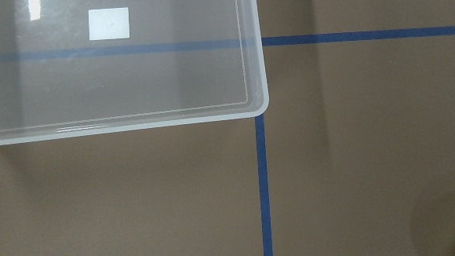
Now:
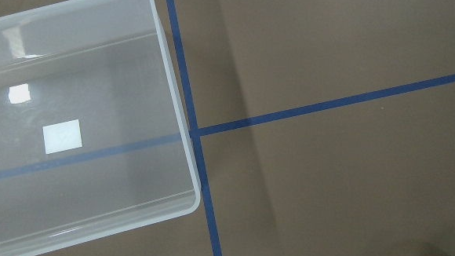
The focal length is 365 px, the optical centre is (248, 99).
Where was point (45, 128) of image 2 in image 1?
[90, 12]
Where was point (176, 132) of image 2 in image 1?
[235, 37]
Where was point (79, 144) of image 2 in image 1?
[126, 35]
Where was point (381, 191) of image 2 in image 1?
[448, 134]
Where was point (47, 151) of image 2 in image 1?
[91, 38]
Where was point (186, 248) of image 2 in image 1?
[230, 161]
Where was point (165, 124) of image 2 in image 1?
[223, 27]
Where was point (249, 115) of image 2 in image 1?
[316, 31]
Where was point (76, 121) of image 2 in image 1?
[125, 9]
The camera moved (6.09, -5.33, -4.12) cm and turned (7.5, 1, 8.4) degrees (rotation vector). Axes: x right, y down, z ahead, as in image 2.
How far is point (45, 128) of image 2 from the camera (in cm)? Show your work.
In image 1: (90, 12)
Lens distortion: small
With the camera's turn undone = (90, 12) rotated by (-7.5, -1, -8.4) degrees = (78, 85)
Parallax in y = 85 - 128 = -43 px
Pixels from centre = 85 - 99 = -14 px
Depth = (focal length * move down - pixels from centre * move ahead) / parallax = (365 * (-5.33) - (-14) * (-4.12)) / (-43) = (-1945.45 - 57.68) / (-43) = -2003.13 / (-43) = 46.6 cm
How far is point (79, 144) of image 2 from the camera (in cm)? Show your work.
In image 1: (126, 35)
Lens distortion: small
With the camera's turn undone = (126, 35) rotated by (-7.5, -1, -8.4) degrees = (116, 102)
Parallax in y = 102 - 144 = -42 px
Pixels from centre = 102 - 99 = 3 px
Depth = (focal length * move down - pixels from centre * move ahead) / parallax = (365 * (-5.33) - 3 * (-4.12)) / (-42) = (-1945.45 - (-12.36)) / (-42) = -1933.09 / (-42) = 46.0 cm
